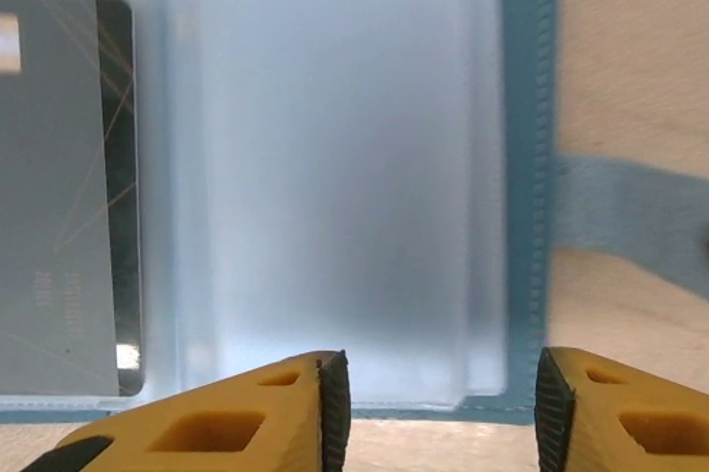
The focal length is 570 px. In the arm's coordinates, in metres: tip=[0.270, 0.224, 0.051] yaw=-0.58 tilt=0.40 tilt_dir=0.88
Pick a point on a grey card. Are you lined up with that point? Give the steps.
Grey card: at (46, 189)
Going straight down, the gripper lands at: (437, 306)
Offset right in the picture ≈ -0.084 m
Offset up in the picture ≈ 0.029 m
Picture right, in the arm's axes = (cos(yaw), sin(yaw)) = (cos(-0.58), sin(-0.58)) = (0.836, -0.548)
Picture up, in the arm's axes = (-sin(yaw), cos(yaw)) = (0.548, 0.836)
Move = offset right × picture right + offset up × picture up = -0.084 × (0.836, -0.548) + 0.029 × (0.548, 0.836) = (-0.054, 0.070) m
Goal = tip + move = (0.270, 0.224) + (-0.054, 0.070) = (0.216, 0.294) m
Length of the move = √((-0.054)² + 0.070²) = 0.088 m
Lined up (within 0.02 m)? 0.088 ≥ 0.02, so no
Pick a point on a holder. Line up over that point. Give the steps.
Holder: at (523, 117)
Going straight down, the gripper lands at: (437, 306)
Offset right in the picture ≈ 0.019 m
Offset up in the picture ≈ 0.044 m
Picture right, in the arm's axes = (cos(yaw), sin(yaw)) = (cos(-0.58), sin(-0.58)) = (0.836, -0.548)
Picture up, in the arm's axes = (-sin(yaw), cos(yaw)) = (0.548, 0.836)
Move = offset right × picture right + offset up × picture up = 0.019 × (0.836, -0.548) + 0.044 × (0.548, 0.836) = (0.040, 0.026) m
Goal = tip + move = (0.270, 0.224) + (0.040, 0.026) = (0.310, 0.250) m
Length of the move = √(0.040² + 0.026²) = 0.048 m
Lined up to begin with (within 0.02 m)? 0.048 ≥ 0.02, so no
